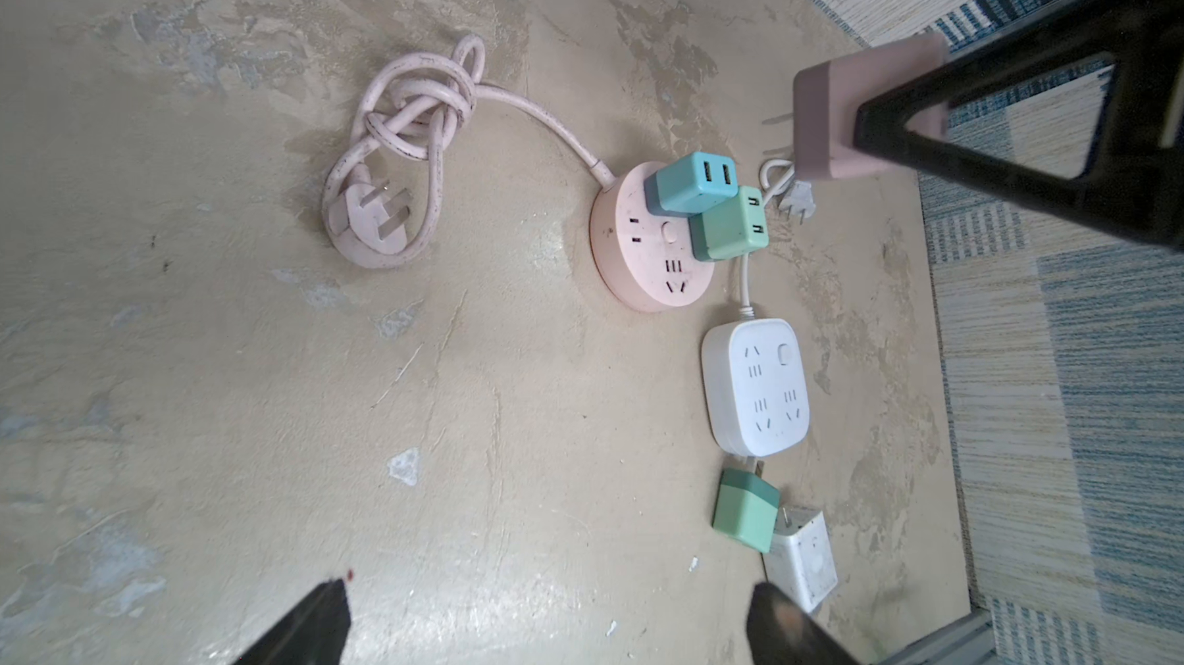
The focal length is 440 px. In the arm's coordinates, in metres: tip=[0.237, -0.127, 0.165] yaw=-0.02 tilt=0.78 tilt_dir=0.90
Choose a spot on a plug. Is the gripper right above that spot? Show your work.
Plug: at (831, 121)
Where the gripper would land: (385, 448)
Offset right in the picture ≈ 0.122 m
Offset up in the picture ≈ 0.123 m
Picture right, in the arm's axes = (cos(yaw), sin(yaw)) = (cos(-0.02), sin(-0.02)) = (1.000, -0.020)
Picture up, in the arm's axes = (-sin(yaw), cos(yaw)) = (0.020, 1.000)
Move = offset right × picture right + offset up × picture up = 0.122 × (1.000, -0.020) + 0.123 × (0.020, 1.000) = (0.124, 0.121) m
New position = tip + move = (0.237, -0.127) + (0.124, 0.121) = (0.361, -0.006) m
Length of the move = √(0.124² + 0.121²) = 0.173 m
Lined up (within 0.02 m)? 0.173 ≥ 0.02, so no
